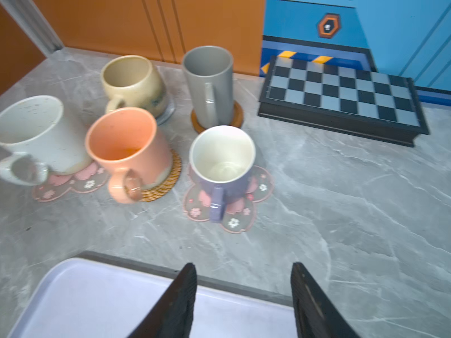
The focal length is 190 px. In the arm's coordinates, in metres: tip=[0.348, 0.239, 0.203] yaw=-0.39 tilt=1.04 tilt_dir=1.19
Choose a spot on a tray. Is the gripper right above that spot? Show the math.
Tray: at (96, 295)
Where the gripper would land: (245, 287)
Error right in the image ≈ -0.194 m
Error up in the image ≈ -0.012 m
Image right, in the arm's axes = (cos(yaw), sin(yaw)) = (cos(-0.39), sin(-0.39)) = (0.925, -0.380)
Image up, in the arm's axes = (-sin(yaw), cos(yaw)) = (0.380, 0.925)
Move = error right * image right + error up * image up = -0.194 * (0.925, -0.380) + (-0.012) * (0.380, 0.925) = (-0.184, 0.063) m
Target = tip + move = (0.348, 0.239) + (-0.184, 0.063) = (0.164, 0.302) m
Distance to move = sqrt((-0.184)^2 + 0.063^2) = 0.194 m
Lined up (within 0.02 m)? 0.194 >= 0.02, so no
